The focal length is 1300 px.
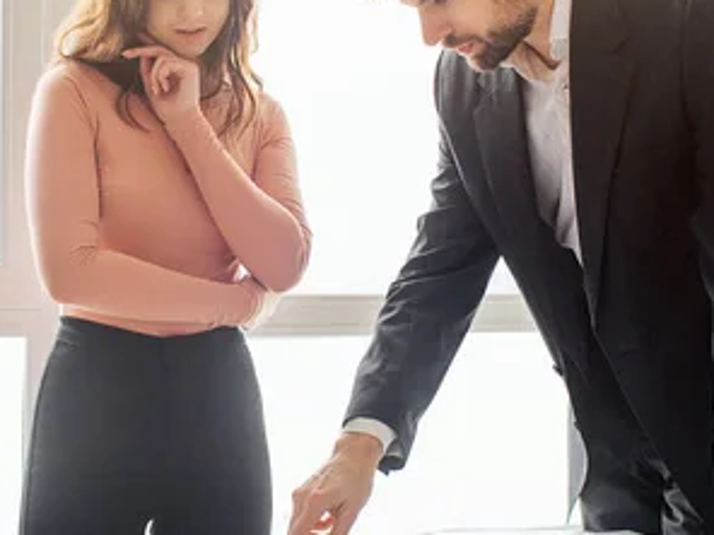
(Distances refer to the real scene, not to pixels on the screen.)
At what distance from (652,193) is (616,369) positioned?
0.22 metres

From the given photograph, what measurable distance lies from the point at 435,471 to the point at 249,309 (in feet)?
2.87

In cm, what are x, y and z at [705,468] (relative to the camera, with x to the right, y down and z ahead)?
(41, 24, 155)

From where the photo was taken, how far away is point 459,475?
2.65 m

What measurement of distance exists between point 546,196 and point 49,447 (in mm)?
764

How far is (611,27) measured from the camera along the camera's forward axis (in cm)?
160

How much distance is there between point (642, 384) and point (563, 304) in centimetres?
16

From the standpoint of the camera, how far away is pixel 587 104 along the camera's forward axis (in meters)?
1.58

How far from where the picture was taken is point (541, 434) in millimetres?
2721

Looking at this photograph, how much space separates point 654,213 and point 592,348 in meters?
0.21

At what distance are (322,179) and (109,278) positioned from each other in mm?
818

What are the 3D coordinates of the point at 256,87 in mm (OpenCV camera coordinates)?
(-162, -290, 2090)

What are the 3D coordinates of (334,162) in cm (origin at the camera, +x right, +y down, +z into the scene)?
(-4, -21, 254)

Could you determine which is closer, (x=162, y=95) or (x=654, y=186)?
(x=654, y=186)

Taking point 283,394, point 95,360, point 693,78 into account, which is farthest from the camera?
point 283,394

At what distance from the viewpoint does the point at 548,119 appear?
5.69ft

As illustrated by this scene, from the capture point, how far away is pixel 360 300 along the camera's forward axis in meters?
2.52

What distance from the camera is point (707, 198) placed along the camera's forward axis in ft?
4.86

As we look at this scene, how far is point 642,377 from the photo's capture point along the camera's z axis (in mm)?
1574

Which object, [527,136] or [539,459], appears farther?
[539,459]

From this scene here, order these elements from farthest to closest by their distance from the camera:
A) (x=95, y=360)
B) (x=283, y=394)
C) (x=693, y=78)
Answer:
(x=283, y=394) → (x=95, y=360) → (x=693, y=78)
